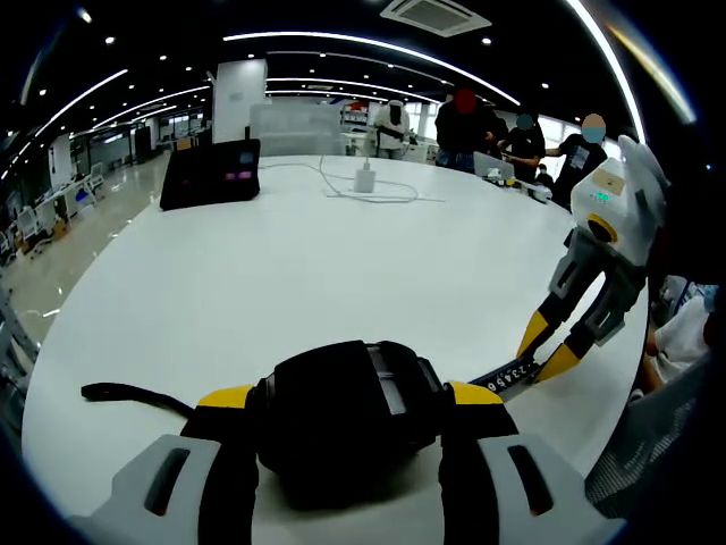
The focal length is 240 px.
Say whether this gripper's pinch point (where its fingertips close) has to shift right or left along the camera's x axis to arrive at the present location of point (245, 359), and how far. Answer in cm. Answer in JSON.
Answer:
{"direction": "left", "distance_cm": 9.2}

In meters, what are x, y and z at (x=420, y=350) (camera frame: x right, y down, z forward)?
(0.054, 0.064, 0.196)

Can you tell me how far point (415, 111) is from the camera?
498.9cm

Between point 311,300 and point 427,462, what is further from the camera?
point 311,300

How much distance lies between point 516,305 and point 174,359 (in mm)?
375

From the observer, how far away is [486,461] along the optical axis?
4.6cm

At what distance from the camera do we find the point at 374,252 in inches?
12.68

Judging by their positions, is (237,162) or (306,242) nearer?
(306,242)

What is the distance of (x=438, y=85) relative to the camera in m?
4.49

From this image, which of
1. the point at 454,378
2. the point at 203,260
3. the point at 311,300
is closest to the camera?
the point at 454,378

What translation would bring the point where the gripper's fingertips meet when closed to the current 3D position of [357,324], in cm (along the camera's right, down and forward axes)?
(-0.3, -1.6, 9.9)

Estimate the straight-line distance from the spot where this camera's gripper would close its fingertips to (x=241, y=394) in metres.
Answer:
0.06

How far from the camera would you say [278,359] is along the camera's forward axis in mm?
173

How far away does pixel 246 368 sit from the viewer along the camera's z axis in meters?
0.16

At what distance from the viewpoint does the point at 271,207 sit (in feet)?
1.39

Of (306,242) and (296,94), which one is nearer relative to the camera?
(306,242)

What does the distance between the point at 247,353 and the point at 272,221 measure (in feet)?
0.83

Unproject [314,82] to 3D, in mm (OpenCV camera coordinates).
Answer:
(-1113, -5052, 4692)

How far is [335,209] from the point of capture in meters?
0.44

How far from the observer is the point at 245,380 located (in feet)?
0.50

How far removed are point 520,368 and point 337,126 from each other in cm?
125.7

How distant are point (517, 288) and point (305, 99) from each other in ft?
21.98

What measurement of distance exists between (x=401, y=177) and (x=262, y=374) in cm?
76.0

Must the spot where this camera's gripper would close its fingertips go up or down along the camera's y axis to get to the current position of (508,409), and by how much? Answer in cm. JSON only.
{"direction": "down", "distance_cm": 5.1}

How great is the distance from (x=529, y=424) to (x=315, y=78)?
22.488ft

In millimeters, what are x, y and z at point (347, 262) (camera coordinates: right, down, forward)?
(-12, -17, 295)

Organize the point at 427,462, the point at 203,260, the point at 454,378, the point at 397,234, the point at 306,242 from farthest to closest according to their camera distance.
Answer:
the point at 397,234, the point at 306,242, the point at 203,260, the point at 454,378, the point at 427,462
